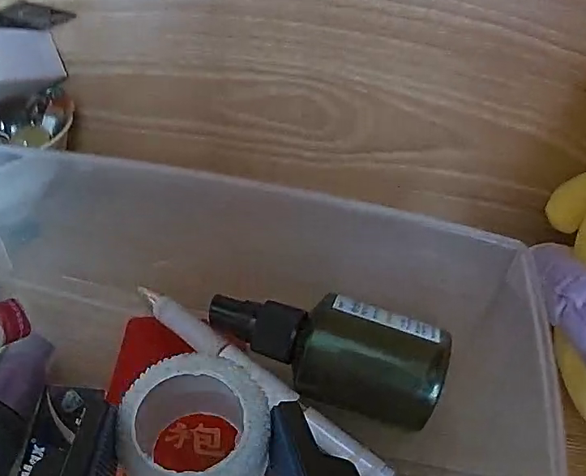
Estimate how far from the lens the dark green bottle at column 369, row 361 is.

172 mm

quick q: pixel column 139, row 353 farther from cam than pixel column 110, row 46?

no

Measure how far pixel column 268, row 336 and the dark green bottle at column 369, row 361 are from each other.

40 mm

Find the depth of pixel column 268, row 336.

188 mm

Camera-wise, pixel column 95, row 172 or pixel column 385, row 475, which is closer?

pixel column 385, row 475

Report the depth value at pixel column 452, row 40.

238 mm

